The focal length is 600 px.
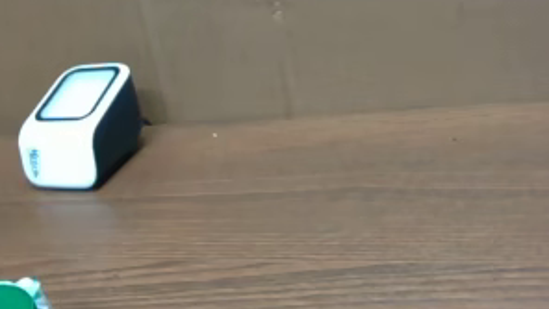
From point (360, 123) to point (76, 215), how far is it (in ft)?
0.942

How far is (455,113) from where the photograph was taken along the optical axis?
1.949 ft

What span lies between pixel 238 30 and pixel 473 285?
0.363 meters

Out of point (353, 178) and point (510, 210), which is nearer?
point (510, 210)

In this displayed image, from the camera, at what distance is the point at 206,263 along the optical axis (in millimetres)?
438

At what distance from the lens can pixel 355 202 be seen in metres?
0.478

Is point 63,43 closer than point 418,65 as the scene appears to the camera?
No

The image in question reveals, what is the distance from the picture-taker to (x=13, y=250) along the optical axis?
1.636 ft

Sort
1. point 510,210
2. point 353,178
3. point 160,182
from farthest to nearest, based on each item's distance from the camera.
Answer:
point 160,182 → point 353,178 → point 510,210

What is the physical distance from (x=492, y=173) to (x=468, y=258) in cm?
11.4

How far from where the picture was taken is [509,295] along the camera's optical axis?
1.183 ft

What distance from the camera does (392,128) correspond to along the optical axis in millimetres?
588

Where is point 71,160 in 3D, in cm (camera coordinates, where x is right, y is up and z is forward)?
(-19.3, -0.5, 56.3)

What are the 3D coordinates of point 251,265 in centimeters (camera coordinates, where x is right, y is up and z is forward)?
(-1.7, -7.9, 42.7)

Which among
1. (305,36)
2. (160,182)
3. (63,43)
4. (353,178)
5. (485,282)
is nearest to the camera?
(485,282)

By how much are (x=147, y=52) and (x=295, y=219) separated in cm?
29.5

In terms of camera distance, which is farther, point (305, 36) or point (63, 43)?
point (63, 43)

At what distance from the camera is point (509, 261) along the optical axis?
0.388 metres

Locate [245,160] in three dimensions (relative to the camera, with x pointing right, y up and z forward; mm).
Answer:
(-28, -5, 579)

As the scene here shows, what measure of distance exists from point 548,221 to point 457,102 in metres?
0.210

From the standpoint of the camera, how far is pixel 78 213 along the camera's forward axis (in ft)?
1.761

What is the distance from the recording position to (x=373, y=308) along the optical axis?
14.50 inches

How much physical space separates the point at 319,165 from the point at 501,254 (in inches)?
7.58
